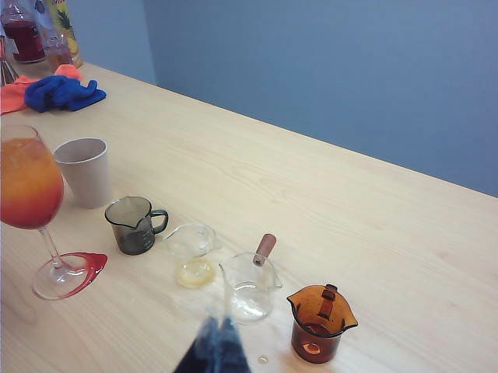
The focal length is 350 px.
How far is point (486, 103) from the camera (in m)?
1.364
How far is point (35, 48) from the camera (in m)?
1.112
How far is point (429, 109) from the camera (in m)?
1.497
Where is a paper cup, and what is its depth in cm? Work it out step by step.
Pixel: (84, 172)
Endpoints: (78, 138), (90, 208)
Size in pixels = √((90 - 78)² + (208 - 138)²) = 71 px
Physical size ≈ 11.1 cm
Depth = focal length × physical size / size in pixels = 350 × 11.1 / 71 = 54.7 cm
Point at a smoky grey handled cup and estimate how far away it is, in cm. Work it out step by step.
Pixel: (134, 225)
Endpoints: (127, 196), (151, 247)
Size in pixels = √((151 - 127)² + (247 - 196)²) = 56 px
Physical size ≈ 8.0 cm
Depth = focal length × physical size / size in pixels = 350 × 8.0 / 56 = 50.0 cm
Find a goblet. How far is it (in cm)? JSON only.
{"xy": [31, 187], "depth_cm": 34.8}
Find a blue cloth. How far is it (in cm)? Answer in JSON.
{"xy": [63, 92], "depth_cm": 82.2}
